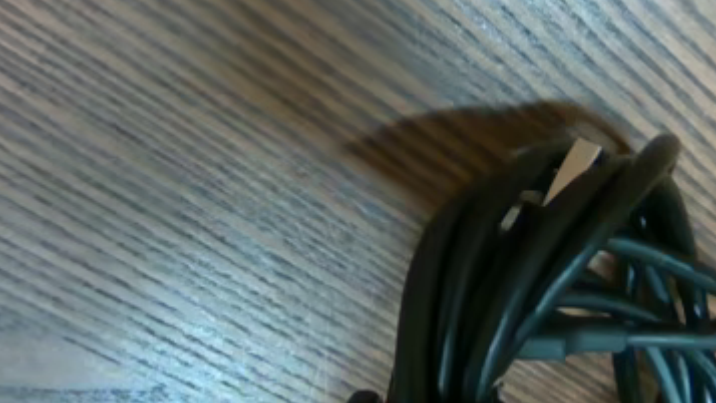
1. Estimate the camera's range to point (626, 387).
1. 136 millimeters 2. 64 millimeters 3. 199 millimeters 4. 93 millimeters
1. 136 millimeters
2. Need depth of point (197, 281) from the camera.
1. 68 millimeters 2. 34 millimeters 3. 17 millimeters 4. 134 millimeters
4. 134 millimeters
3. Tell me by how much point (63, 397) is farther from the camera than point (327, 39).
1. 45 millimeters 2. 23 millimeters
2. 23 millimeters
